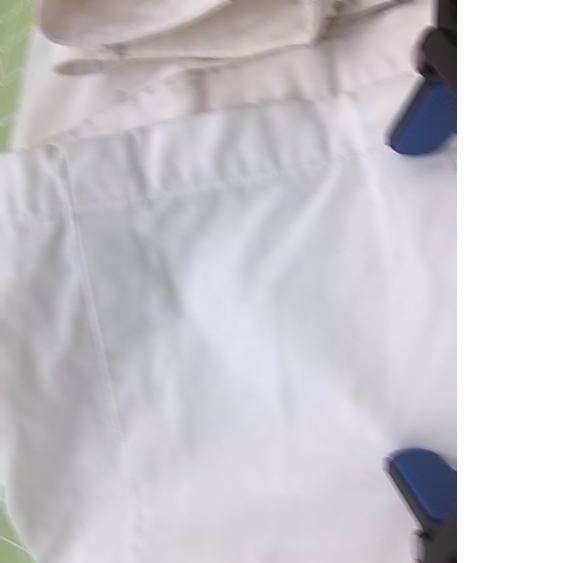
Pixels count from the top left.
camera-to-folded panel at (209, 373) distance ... 17 centimeters
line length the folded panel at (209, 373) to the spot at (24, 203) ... 9 centimeters
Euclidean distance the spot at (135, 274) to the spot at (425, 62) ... 12 centimeters
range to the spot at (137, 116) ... 19 centimeters
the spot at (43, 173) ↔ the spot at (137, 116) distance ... 6 centimeters
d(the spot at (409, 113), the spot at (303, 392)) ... 10 centimeters
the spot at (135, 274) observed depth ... 16 centimeters
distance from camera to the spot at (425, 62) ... 9 centimeters
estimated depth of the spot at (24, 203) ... 15 centimeters
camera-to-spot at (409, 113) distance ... 11 centimeters
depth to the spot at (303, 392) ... 15 centimeters
